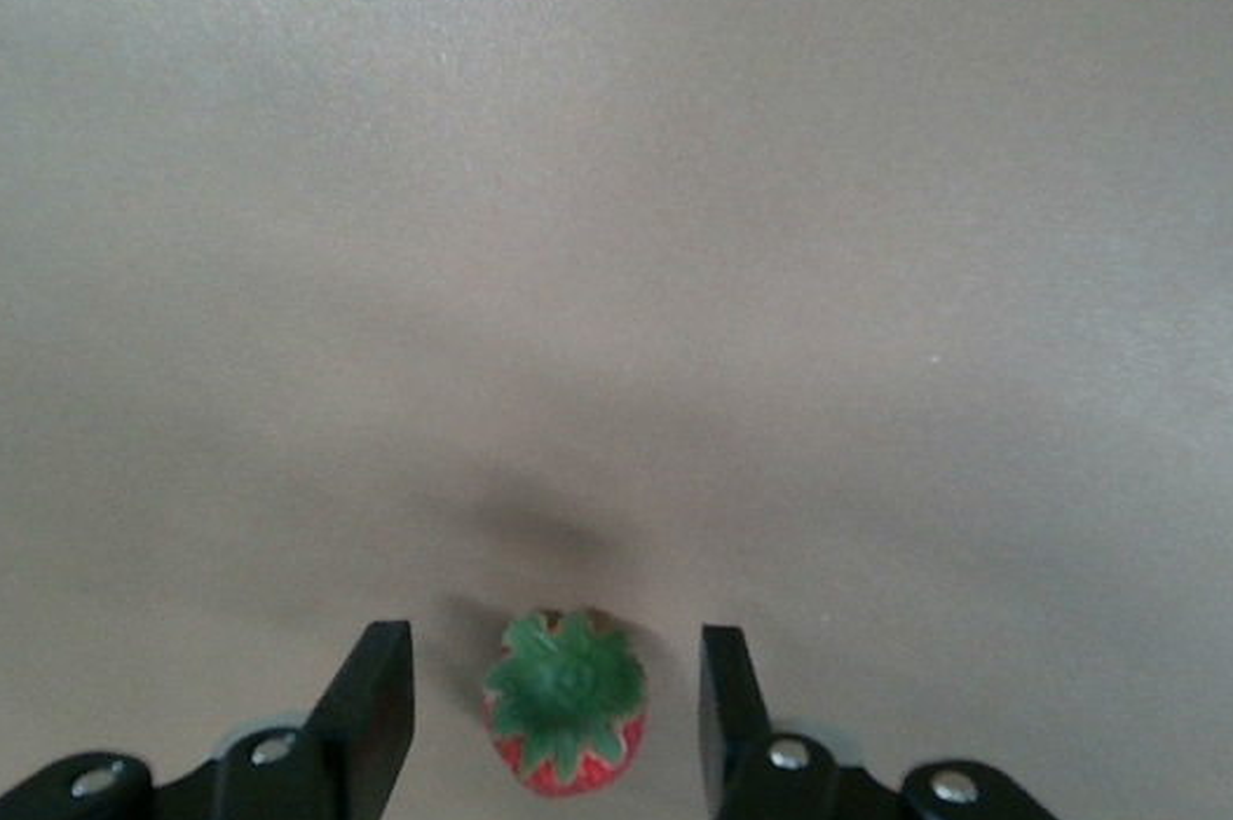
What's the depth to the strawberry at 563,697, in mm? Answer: 161 mm.
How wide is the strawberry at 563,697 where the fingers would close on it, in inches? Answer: 1.1 in.
